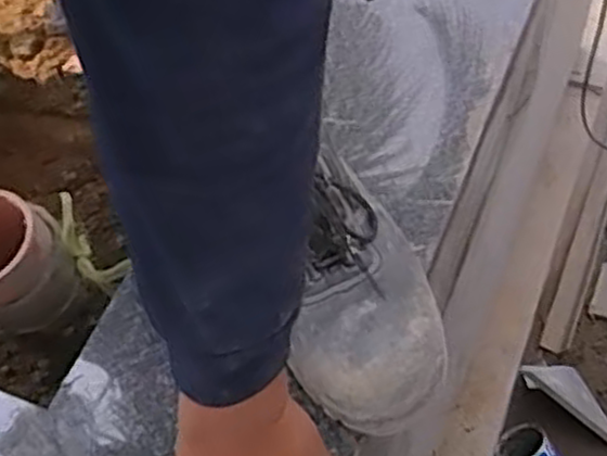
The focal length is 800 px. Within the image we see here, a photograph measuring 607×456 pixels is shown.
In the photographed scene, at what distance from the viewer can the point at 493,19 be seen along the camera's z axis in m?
0.699

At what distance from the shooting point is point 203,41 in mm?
234

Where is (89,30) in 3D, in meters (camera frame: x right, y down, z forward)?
(-0.066, -0.061, 0.252)

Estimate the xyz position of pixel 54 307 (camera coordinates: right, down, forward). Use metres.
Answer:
(-0.202, 0.065, 0.675)

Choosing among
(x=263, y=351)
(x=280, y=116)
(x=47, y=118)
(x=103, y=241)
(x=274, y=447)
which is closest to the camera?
(x=280, y=116)

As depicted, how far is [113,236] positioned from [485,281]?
105.5 cm

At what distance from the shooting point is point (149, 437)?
1.833ft

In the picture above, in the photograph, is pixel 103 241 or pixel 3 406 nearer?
pixel 3 406

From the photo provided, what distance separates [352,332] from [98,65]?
282mm

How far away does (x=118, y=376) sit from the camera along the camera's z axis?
58.1 cm

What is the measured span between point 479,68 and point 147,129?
0.477m

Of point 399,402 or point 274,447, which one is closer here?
point 274,447

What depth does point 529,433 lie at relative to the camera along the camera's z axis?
5.198 feet

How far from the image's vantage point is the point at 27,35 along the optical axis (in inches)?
34.38

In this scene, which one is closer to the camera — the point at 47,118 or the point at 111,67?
the point at 111,67

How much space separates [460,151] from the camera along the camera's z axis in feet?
2.127

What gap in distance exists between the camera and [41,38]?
0.871 meters

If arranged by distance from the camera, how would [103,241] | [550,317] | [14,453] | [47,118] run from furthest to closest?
[550,317] → [47,118] → [103,241] → [14,453]

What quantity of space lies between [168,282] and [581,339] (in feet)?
5.427

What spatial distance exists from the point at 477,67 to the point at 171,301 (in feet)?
1.445

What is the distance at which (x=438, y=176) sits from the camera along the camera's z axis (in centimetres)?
64.4

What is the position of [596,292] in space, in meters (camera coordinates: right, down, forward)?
(0.698, 0.154, 1.846)

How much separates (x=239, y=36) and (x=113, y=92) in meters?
0.053
